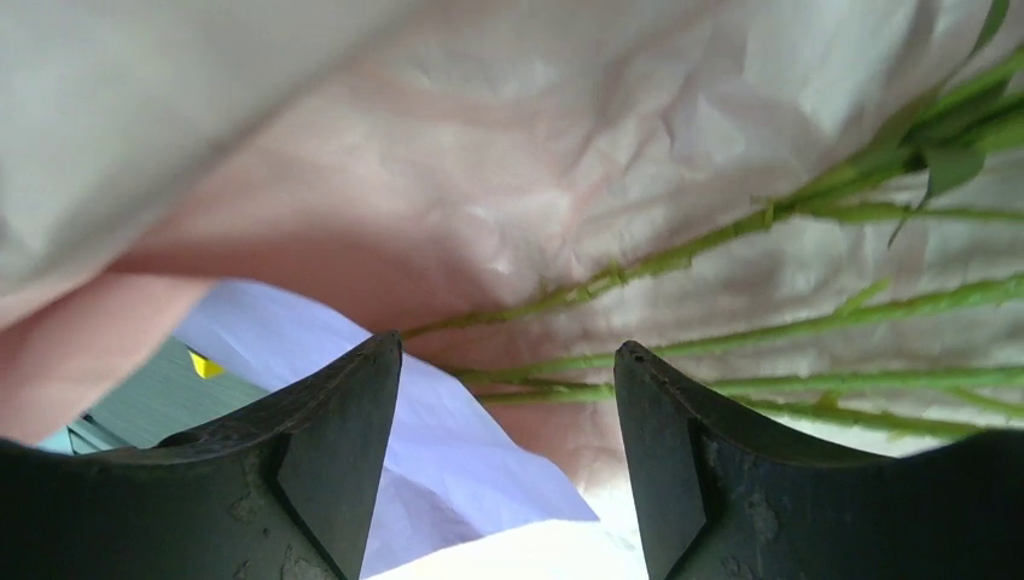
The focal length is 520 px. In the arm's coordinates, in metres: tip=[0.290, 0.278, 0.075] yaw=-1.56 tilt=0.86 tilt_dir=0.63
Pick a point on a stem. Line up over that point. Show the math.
Stem: at (987, 293)
Where the gripper would land: (596, 308)
Error right in the picture ≈ 0.110 m
Error up in the picture ≈ 0.021 m
Picture right, in the arm's axes = (cos(yaw), sin(yaw)) = (cos(-1.56), sin(-1.56)) = (0.011, -1.000)
Picture up, in the arm's axes = (-sin(yaw), cos(yaw)) = (1.000, 0.011)
Move = error right × picture right + error up × picture up = 0.110 × (0.011, -1.000) + 0.021 × (1.000, 0.011) = (0.022, -0.110) m
Target = tip + move = (0.290, 0.278) + (0.022, -0.110) = (0.312, 0.168) m
Length of the move = √(0.022² + (-0.110)²) = 0.112 m
Lined up before moving (within 0.02 m)? 0.112 ≥ 0.02, so no
